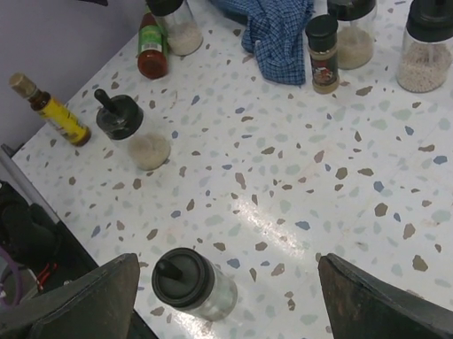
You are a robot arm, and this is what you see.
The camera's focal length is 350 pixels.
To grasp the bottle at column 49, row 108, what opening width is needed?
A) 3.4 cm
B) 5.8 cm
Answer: A
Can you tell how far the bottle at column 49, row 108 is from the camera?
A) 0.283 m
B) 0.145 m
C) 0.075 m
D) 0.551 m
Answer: D
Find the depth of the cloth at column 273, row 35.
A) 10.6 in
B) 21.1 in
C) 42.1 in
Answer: B
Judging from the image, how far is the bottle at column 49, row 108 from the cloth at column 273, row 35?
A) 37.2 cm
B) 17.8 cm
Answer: A
